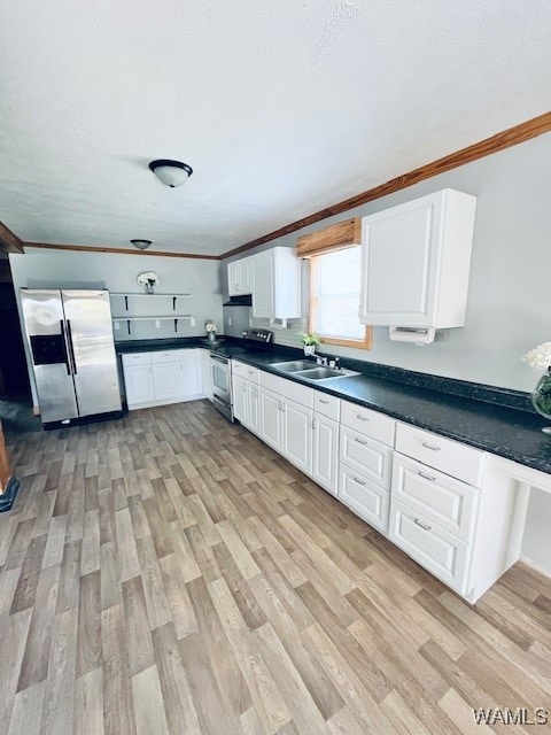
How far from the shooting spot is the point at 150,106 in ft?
4.72

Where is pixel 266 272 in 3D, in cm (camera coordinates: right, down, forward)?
(-10, -106, 346)

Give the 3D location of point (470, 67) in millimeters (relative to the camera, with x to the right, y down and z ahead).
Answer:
(762, -1175, 1215)

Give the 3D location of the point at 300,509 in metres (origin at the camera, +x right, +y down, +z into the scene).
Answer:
(0.19, 1.08, 2.36)

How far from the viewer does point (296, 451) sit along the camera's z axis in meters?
2.76

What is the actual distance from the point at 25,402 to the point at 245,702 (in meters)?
5.80

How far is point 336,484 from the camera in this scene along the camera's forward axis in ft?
7.60

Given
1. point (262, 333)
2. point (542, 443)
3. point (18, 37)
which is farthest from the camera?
point (262, 333)

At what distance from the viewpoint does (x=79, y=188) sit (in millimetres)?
2422

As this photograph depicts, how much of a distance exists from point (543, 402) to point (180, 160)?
2.44m

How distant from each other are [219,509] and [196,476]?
56cm

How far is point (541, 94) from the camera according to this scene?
4.49 feet

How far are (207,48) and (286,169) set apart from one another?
1074 millimetres

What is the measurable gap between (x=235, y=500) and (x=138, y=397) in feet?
9.16

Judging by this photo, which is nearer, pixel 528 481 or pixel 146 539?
pixel 528 481

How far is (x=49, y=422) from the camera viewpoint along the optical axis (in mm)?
3924

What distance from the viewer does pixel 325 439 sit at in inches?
94.0

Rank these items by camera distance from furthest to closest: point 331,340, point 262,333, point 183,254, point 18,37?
point 183,254, point 262,333, point 331,340, point 18,37

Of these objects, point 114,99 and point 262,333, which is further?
point 262,333

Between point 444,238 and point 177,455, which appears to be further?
point 177,455

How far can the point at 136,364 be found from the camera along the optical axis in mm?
4500

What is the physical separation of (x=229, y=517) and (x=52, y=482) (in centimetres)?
171

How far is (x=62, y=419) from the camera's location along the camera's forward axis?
3971 mm
